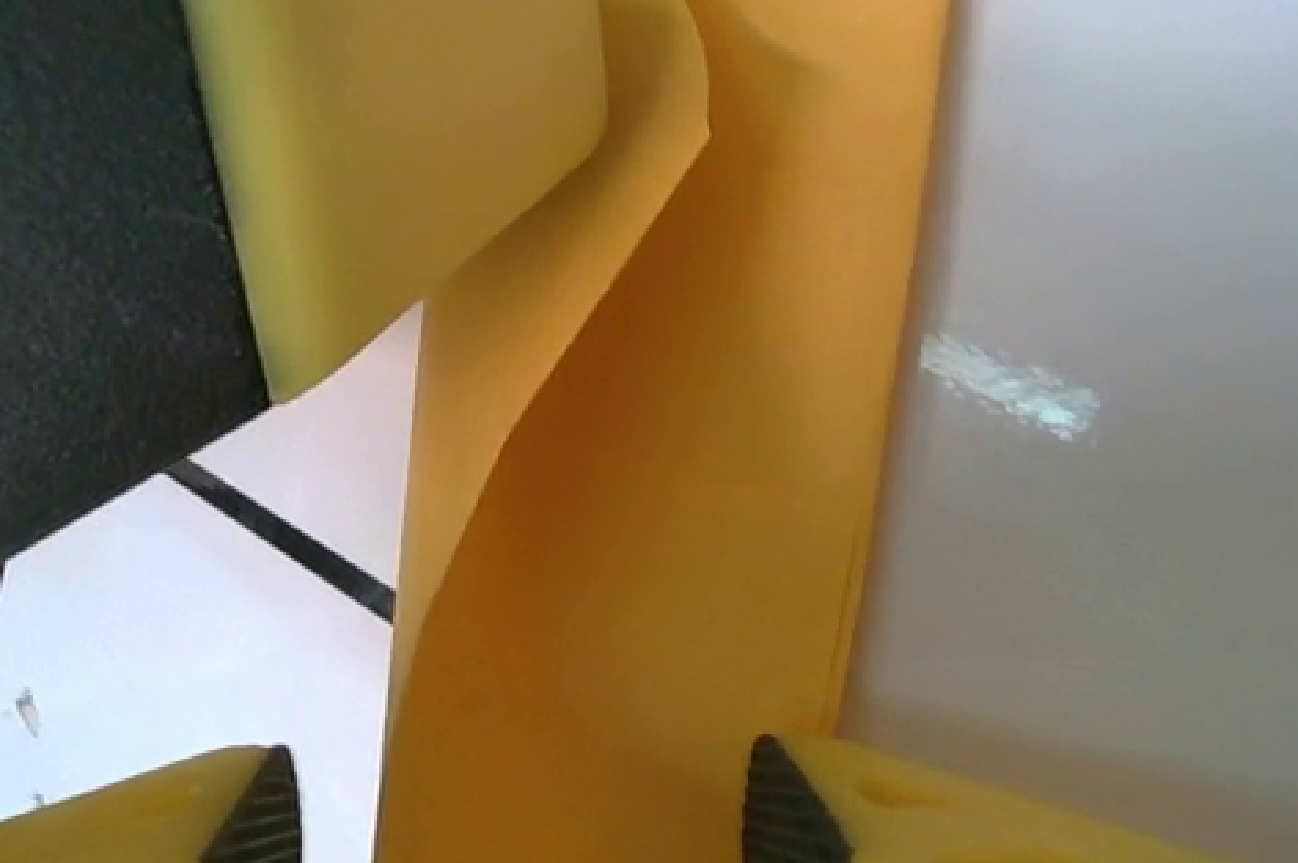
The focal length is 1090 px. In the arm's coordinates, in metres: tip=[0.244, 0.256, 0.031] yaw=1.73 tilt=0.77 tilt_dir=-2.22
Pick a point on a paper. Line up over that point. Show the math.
Paper: pixel (721, 278)
Going straight down, the gripper lands at: (631, 748)
Gap right in the picture ~ 0.011 m
Gap up in the picture ~ 0.046 m
Picture right, in the arm's axes = (cos(yaw), sin(yaw)) = (cos(1.73), sin(1.73)) = (-0.159, 0.987)
Picture up, in the arm's axes = (-sin(yaw), cos(yaw)) = (-0.987, -0.159)
Move = gap right * picture right + gap up * picture up = 0.011 * (-0.159, 0.987) + 0.046 * (-0.987, -0.159) = (-0.047, 0.004) m
Goal = tip + move = (0.244, 0.256) + (-0.047, 0.004) = (0.197, 0.260) m
Distance to move = sqrt((-0.047)**2 + 0.004**2) = 0.047 m
Lined up before moving (within 0.02 m)? 0.047 >= 0.02, so no
